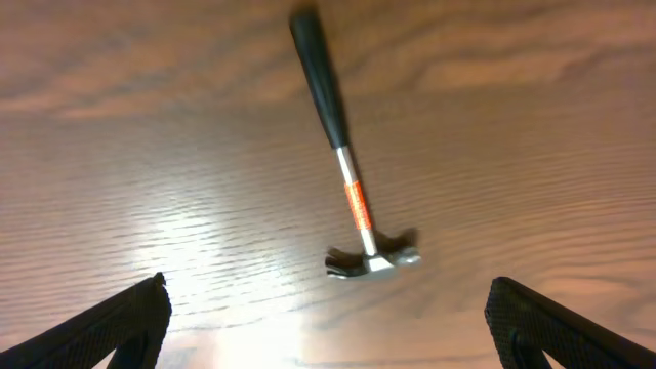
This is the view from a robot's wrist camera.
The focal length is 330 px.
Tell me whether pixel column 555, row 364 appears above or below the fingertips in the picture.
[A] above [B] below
B
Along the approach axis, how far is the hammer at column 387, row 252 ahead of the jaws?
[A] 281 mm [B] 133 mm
B
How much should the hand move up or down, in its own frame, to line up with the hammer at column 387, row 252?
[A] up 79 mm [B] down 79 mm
B
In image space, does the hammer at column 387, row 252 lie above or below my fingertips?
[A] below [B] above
B
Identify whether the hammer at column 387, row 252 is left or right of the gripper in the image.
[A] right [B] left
A
